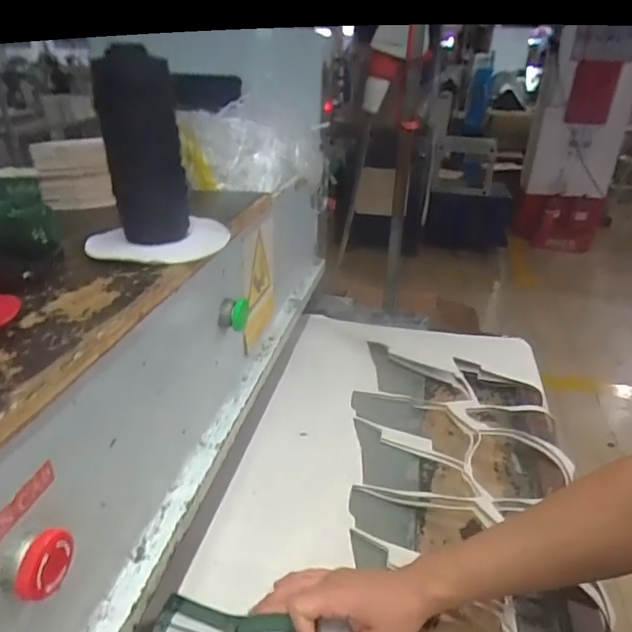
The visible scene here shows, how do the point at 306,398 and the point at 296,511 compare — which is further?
the point at 306,398

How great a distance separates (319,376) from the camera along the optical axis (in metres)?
0.829

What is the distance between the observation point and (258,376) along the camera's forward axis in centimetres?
68.2

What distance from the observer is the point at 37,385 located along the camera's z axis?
11.54 inches

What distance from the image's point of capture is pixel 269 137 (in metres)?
0.814

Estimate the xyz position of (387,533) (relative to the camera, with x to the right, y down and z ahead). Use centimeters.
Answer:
(8.3, 25.2, 58.2)

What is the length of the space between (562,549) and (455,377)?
0.394 metres

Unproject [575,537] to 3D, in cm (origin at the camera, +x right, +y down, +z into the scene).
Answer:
(22.1, 18.9, 42.7)

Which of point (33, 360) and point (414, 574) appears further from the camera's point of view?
point (414, 574)

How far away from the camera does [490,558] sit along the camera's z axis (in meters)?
0.448

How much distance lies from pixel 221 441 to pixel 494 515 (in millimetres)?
324

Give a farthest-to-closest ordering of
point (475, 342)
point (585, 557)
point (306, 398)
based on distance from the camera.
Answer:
1. point (475, 342)
2. point (306, 398)
3. point (585, 557)

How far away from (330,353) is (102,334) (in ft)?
1.846

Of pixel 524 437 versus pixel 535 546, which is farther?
pixel 524 437

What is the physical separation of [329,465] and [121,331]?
384mm

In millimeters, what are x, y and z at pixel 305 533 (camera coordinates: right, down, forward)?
(-12, 255, 588)

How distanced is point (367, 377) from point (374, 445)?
14.6 cm

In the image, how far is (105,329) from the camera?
354 mm

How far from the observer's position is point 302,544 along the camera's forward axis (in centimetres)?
57.6

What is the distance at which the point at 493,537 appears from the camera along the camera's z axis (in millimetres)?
463

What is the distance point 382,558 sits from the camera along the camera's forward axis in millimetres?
554

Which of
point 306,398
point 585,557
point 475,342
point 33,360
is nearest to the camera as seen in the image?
point 33,360

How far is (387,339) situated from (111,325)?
0.623m
